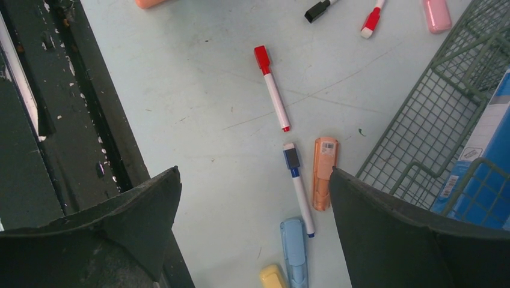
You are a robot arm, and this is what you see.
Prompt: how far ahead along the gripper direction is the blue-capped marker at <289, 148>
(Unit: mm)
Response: 102 mm

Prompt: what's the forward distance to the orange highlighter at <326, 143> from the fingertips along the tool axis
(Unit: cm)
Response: 10.8 cm

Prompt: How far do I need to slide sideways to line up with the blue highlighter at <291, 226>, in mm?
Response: right by 40 mm

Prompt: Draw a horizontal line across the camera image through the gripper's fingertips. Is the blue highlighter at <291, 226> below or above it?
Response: below

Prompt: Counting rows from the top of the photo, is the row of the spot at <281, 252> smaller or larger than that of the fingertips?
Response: larger

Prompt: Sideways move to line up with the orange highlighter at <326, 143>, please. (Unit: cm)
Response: right by 8.2 cm

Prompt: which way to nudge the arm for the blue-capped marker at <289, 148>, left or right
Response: right

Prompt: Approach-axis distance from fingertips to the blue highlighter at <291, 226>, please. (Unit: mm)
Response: 29 mm

